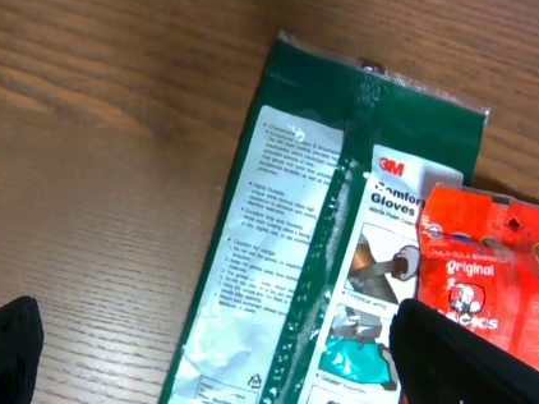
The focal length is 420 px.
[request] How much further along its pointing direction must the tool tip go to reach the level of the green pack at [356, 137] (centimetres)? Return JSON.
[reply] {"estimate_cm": 15.9}
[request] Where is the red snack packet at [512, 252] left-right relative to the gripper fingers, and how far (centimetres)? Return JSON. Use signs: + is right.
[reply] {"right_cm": 16.8}
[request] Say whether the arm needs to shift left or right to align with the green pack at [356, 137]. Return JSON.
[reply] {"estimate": "right"}
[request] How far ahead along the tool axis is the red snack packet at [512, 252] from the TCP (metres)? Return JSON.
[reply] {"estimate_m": 0.115}
